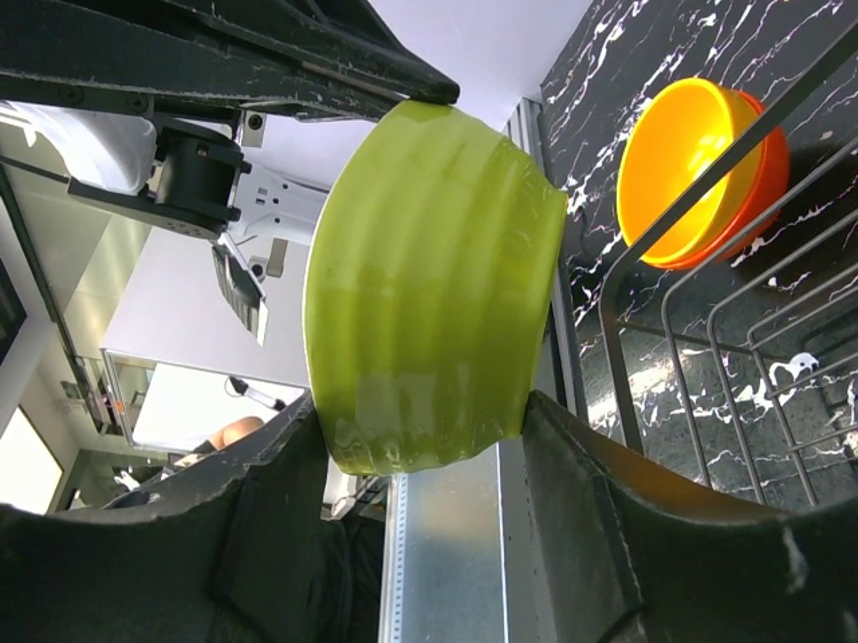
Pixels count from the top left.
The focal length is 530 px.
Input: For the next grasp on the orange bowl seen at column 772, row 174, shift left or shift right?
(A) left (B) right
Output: (B) right
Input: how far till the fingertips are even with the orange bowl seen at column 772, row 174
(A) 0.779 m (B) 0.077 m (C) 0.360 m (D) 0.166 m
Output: (D) 0.166 m
